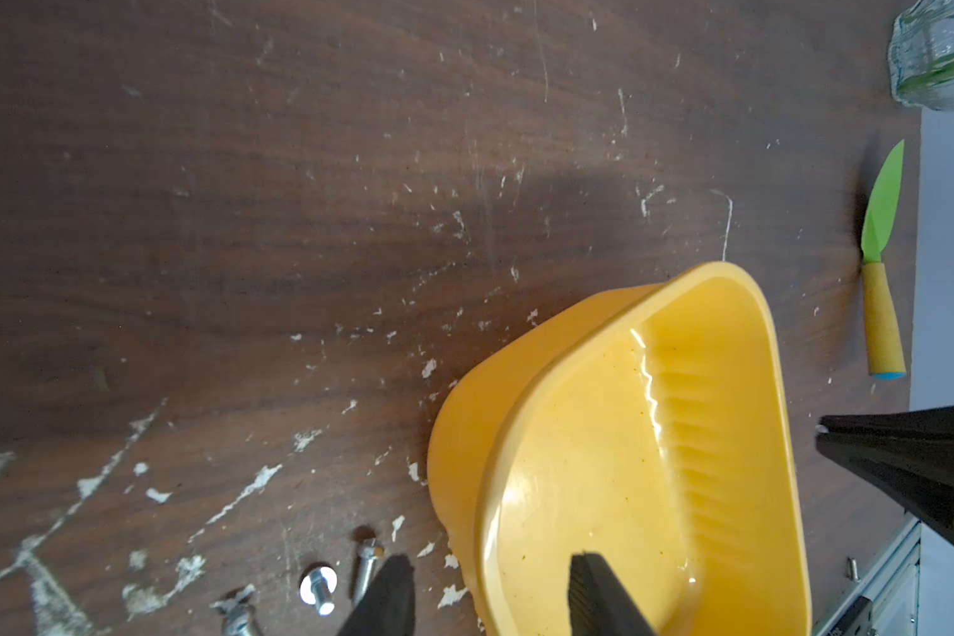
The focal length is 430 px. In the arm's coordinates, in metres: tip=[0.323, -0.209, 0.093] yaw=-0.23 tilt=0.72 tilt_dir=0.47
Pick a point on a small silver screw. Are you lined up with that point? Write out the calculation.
Small silver screw: at (320, 581)
Spot straight below the gripper: (371, 473)
Offset right in the picture: about -0.019 m
Offset up in the picture: about -0.032 m
Picture right, in the arm's axes = (cos(yaw), sin(yaw)) = (cos(-0.23), sin(-0.23)) = (0.974, -0.228)
Picture up, in the arm's axes = (-sin(yaw), cos(yaw)) = (0.228, 0.974)
Move = offset right * picture right + offset up * picture up = -0.019 * (0.974, -0.228) + (-0.032) * (0.228, 0.974) = (-0.026, -0.027) m
New position = tip + move = (0.323, -0.209) + (-0.026, -0.027) = (0.297, -0.236) m
Distance to move = sqrt((-0.026)^2 + (-0.027)^2) = 0.037 m
Lined up (within 0.02 m)? 0.037 >= 0.02, so no
